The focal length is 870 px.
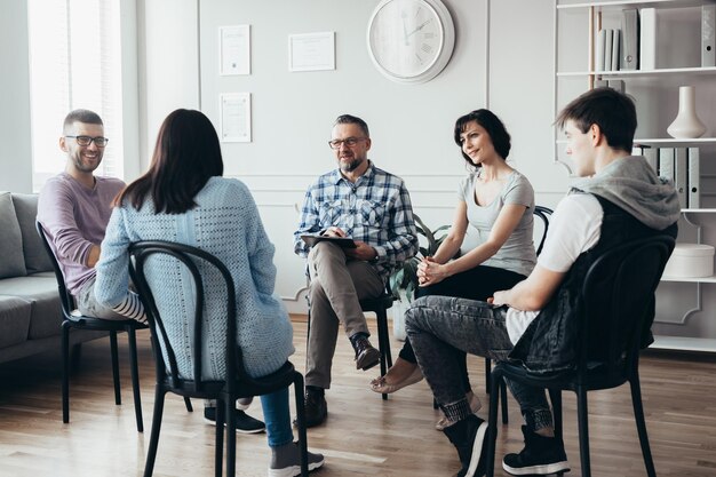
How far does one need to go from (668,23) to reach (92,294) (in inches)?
129

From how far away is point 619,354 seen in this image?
2326mm

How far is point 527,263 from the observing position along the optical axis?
3229 mm

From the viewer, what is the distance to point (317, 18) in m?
5.54

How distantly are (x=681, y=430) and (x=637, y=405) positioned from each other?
895 mm

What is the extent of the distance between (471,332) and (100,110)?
4000mm

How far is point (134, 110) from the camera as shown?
6.00 meters

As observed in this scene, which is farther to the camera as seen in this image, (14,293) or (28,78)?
(28,78)

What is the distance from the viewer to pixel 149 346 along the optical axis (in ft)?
15.6

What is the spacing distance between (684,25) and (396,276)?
2031 mm

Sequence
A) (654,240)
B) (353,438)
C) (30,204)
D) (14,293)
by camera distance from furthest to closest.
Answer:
(30,204)
(14,293)
(353,438)
(654,240)

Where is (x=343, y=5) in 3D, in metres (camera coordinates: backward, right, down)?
(-5.46, -0.09, -1.46)

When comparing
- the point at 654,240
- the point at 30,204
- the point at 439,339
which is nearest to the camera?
the point at 654,240

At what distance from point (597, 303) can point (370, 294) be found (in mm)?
1409

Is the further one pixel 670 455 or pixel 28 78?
pixel 28 78

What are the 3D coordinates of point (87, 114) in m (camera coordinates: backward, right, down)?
(-3.55, -1.10, -0.50)

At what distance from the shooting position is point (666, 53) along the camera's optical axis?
4668 mm

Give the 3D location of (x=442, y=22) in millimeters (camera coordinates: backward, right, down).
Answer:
(-5195, 500, -1286)

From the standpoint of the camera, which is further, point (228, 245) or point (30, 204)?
point (30, 204)

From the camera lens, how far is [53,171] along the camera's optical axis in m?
5.32

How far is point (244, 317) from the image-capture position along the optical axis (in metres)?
2.30

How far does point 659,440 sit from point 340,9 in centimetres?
342

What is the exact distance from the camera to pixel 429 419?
338 cm
